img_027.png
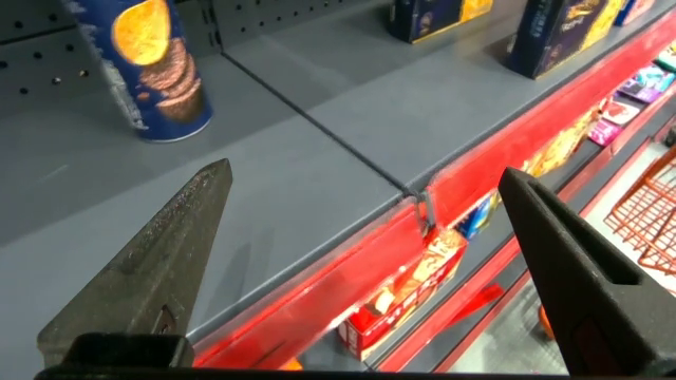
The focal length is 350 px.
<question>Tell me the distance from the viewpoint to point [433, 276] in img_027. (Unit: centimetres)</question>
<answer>52.6 cm</answer>
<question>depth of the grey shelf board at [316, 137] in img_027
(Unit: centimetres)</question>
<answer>27.9 cm</answer>
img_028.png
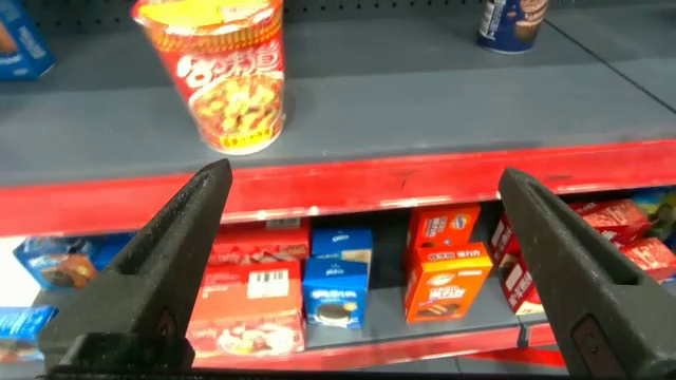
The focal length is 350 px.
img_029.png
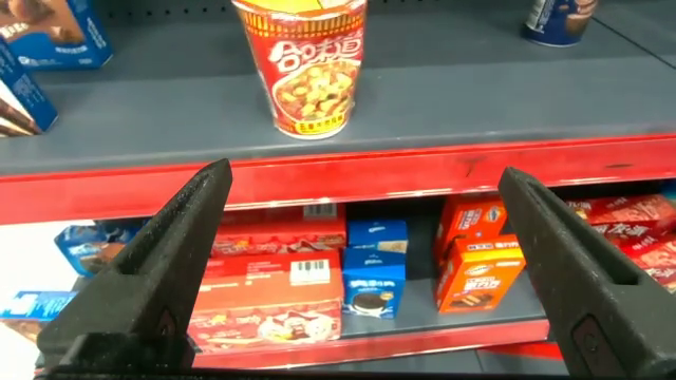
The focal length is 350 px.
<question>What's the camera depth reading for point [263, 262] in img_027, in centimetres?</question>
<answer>20.2 cm</answer>
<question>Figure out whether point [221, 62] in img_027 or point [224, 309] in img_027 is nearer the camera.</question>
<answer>point [224, 309] in img_027</answer>
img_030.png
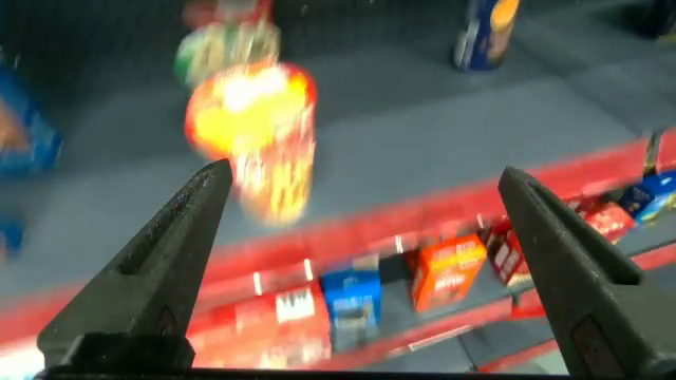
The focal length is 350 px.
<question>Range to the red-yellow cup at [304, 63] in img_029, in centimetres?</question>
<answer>23.6 cm</answer>
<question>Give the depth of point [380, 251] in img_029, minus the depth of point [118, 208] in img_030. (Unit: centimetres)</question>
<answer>21.1 cm</answer>
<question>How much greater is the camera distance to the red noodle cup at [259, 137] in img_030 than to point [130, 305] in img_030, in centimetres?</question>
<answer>16.1 cm</answer>
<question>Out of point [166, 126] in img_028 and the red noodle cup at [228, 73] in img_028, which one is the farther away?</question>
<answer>point [166, 126] in img_028</answer>
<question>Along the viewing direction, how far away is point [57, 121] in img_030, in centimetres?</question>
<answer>40.5 cm</answer>
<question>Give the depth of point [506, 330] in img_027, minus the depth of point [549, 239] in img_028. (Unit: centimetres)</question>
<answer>97.2 cm</answer>
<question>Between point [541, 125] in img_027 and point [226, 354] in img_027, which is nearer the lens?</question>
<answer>point [226, 354] in img_027</answer>
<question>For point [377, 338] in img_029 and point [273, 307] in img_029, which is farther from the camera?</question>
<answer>point [377, 338] in img_029</answer>
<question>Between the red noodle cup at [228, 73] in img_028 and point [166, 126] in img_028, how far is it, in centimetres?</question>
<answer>10.3 cm</answer>
